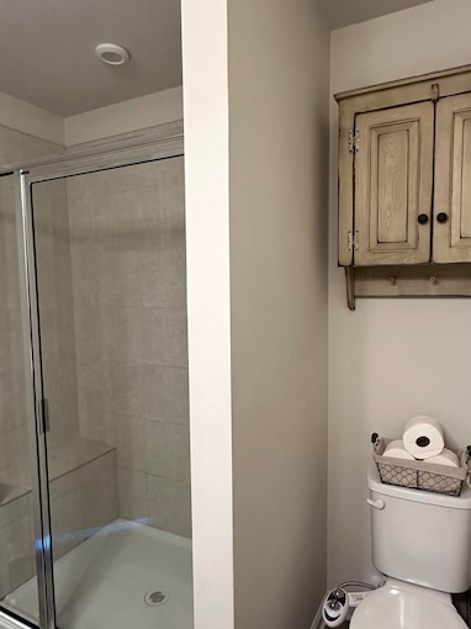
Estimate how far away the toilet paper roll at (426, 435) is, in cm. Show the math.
Edge pixels: (422, 415), (422, 460)
Actual size ~ 15.8 cm
Size in the image = 460 - 415 = 45 px
Focal length ~ 440 px
Depth = focal length * actual size / size in the image = 440 * 15.8 / 45 = 154.5 cm
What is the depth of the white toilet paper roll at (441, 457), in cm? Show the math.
Edge pixels: (424, 459), (459, 464)
Actual size ~ 12.3 cm
Size in the image = sqrt((459 - 424)**2 + (464 - 459)**2) = 35 px
Depth = focal length * actual size / size in the image = 440 * 12.3 / 35 = 154.6 cm
